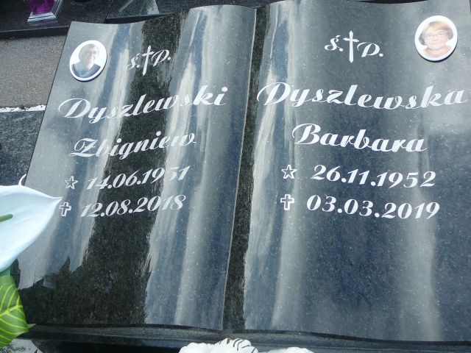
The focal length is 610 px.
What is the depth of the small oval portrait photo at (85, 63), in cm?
106.0
